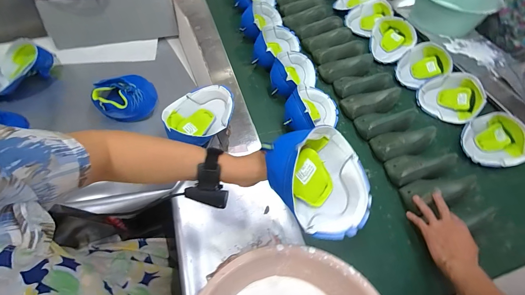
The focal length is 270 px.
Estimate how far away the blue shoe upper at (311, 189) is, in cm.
43.7
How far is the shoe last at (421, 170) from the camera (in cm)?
70.2
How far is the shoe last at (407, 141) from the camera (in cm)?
74.9
